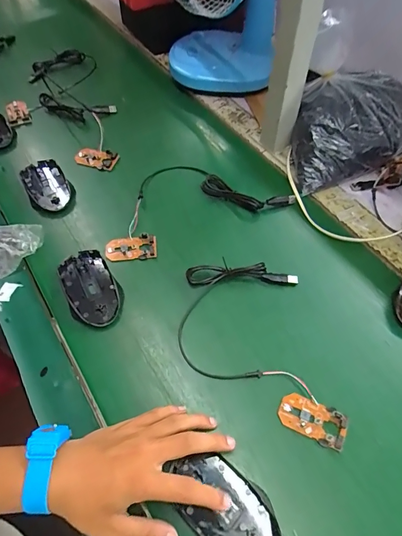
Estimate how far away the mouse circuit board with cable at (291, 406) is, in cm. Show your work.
Opposite edges: (262, 262), (327, 447)
Actual size ≈ 22.5 cm
Apparent size = √((327 − 262)² + (447 − 262)²) = 196 px
Focal length ≈ 360 px
Depth = focal length × actual size ÷ apparent size = 360 × 22.5 ÷ 196 = 41.3 cm
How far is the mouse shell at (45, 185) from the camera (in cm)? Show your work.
Opposite edges: (37, 161), (63, 209)
Actual size ≈ 8.7 cm
Apparent size = √((63 − 37)² + (209 − 161)²) = 55 px
Depth = focal length × actual size ÷ apparent size = 360 × 8.7 ÷ 55 = 56.9 cm
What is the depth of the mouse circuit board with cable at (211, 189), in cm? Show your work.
Opposite edges: (110, 261), (279, 196)
Actual size ≈ 27.2 cm
Apparent size = √((279 − 110)² + (261 − 196)²) = 181 px
Depth = focal length × actual size ÷ apparent size = 360 × 27.2 ÷ 181 = 54.1 cm
